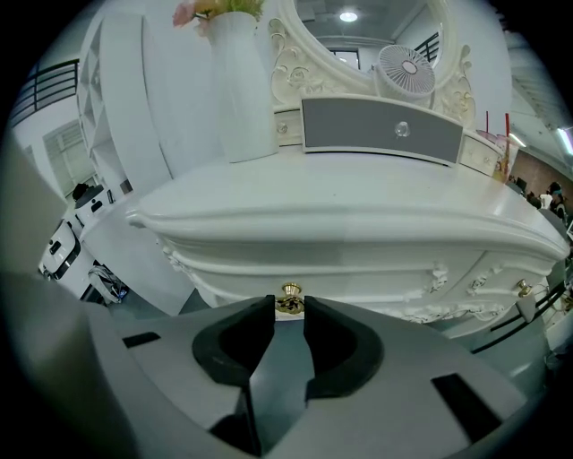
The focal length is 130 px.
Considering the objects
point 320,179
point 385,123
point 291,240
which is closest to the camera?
point 291,240

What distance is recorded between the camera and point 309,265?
104 millimetres

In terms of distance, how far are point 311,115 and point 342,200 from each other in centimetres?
14.1

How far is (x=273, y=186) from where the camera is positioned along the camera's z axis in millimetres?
98

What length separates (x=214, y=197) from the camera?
8.8 centimetres

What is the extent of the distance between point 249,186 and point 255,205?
0.047 metres

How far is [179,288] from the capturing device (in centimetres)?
69.4

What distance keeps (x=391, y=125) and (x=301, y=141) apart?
0.201 m

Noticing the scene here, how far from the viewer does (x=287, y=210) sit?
0.205 ft

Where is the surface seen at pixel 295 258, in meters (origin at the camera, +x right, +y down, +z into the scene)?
(0.005, 0.022, 0.103)

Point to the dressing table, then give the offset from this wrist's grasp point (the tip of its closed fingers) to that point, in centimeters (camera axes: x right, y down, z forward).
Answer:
(358, 193), offset (4.4, -7.3, -4.1)

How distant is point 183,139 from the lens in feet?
1.574

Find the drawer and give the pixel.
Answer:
[376, 273]

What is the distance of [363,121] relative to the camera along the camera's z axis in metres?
0.122

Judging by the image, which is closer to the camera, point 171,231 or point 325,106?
point 171,231

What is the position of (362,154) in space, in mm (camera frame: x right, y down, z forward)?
(91, -94, 143)

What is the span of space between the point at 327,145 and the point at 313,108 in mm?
48

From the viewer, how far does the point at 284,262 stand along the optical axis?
105 millimetres

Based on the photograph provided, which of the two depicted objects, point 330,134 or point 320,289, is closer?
point 320,289
